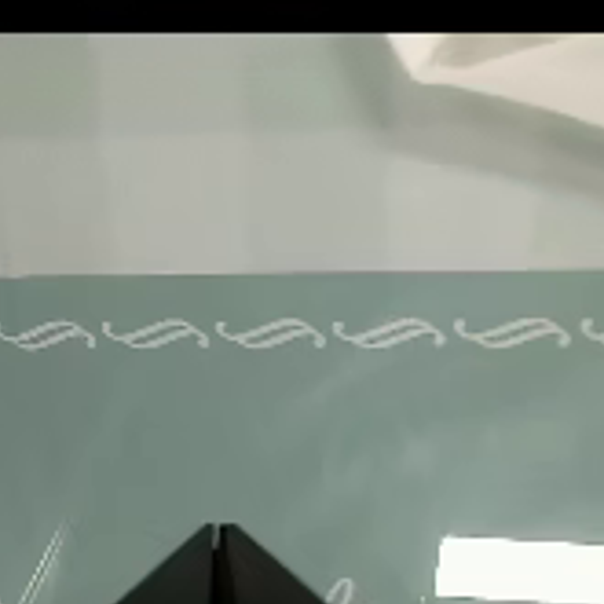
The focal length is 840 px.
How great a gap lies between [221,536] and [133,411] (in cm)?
10.4

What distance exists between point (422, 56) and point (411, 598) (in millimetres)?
185

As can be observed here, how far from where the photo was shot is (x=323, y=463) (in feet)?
0.932

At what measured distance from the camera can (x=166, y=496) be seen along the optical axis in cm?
28.9

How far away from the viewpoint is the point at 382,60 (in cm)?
24.3

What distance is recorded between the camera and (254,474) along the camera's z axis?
0.938 feet

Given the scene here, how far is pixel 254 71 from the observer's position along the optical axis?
243mm

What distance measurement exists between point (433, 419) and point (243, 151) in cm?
10.6

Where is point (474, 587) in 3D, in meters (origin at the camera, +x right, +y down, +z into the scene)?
(0.062, 0.103, 0.302)

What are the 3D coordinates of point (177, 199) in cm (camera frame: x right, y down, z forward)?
(-3.7, -3.1, 25.4)

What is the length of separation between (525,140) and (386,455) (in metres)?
0.107

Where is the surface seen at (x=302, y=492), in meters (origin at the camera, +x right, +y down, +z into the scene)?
(0.000, 0.066, 0.288)

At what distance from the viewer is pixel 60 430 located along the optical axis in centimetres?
28.0

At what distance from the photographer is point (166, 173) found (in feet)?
0.825

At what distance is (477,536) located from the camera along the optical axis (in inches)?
11.59

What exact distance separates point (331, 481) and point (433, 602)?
0.064m

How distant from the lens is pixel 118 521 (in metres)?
0.293

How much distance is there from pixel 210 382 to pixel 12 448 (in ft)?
0.249
